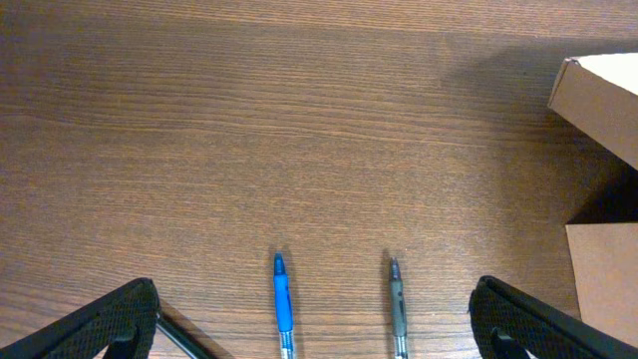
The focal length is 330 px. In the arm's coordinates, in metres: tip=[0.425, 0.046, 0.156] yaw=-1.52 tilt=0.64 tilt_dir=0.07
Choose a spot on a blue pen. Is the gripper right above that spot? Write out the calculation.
Blue pen: pixel (282, 292)
Spot straight below the gripper: (321, 260)
Error right in the image ≈ -0.029 m
Error up in the image ≈ -0.024 m
Image right, in the arm's axes = (cos(yaw), sin(yaw)) = (cos(-1.52), sin(-1.52)) = (0.051, -0.999)
Image up, in the arm's axes = (-sin(yaw), cos(yaw)) = (0.999, 0.051)
Move = error right × image right + error up × image up = -0.029 × (0.051, -0.999) + (-0.024) × (0.999, 0.051) = (-0.025, 0.028) m
New position = tip + move = (0.425, 0.046) + (-0.025, 0.028) = (0.400, 0.074) m
Distance to move = √((-0.025)² + 0.028²) = 0.038 m
Lined up (within 0.02 m)? 0.038 ≥ 0.02, so no
